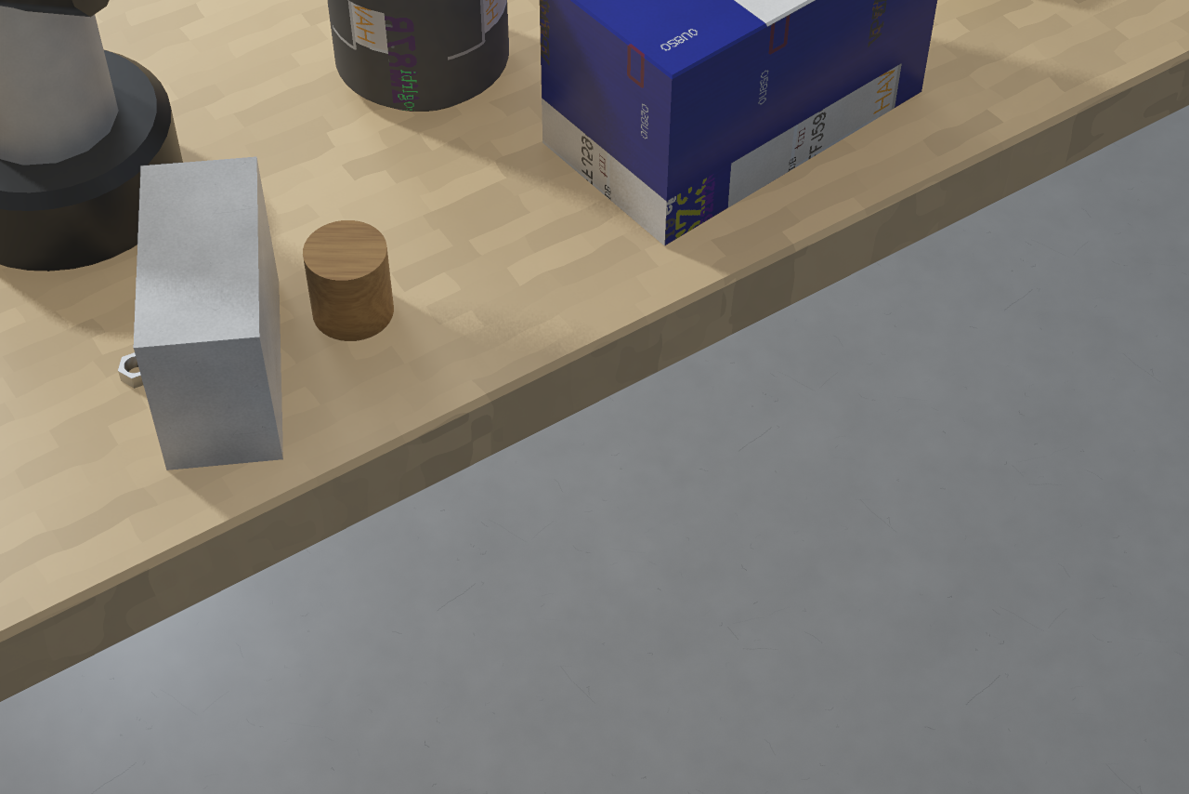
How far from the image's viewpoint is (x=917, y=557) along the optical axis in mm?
1519

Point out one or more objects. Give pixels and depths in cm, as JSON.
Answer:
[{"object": "cylinder", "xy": [348, 280], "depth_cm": 58.7}]

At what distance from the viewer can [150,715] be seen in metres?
1.425

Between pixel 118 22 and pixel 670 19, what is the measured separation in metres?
0.228

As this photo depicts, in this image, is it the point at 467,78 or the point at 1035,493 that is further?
the point at 1035,493

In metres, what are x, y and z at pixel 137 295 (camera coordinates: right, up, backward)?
(-0.129, 0.029, -0.545)

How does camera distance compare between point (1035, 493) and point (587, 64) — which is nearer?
point (587, 64)

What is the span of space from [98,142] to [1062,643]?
1031mm

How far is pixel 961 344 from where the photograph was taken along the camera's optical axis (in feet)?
5.457

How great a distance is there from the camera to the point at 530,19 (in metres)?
0.710

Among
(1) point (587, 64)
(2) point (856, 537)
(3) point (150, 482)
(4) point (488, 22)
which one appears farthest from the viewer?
(2) point (856, 537)

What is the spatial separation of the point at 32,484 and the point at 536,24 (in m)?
0.257

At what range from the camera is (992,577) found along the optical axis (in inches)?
59.32

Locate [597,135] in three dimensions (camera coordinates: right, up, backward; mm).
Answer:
(1, 86, -633)

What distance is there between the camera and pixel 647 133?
60.7 centimetres

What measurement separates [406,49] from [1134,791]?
954 mm

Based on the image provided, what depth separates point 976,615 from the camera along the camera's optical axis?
1.485 meters

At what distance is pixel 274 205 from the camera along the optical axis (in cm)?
64.7
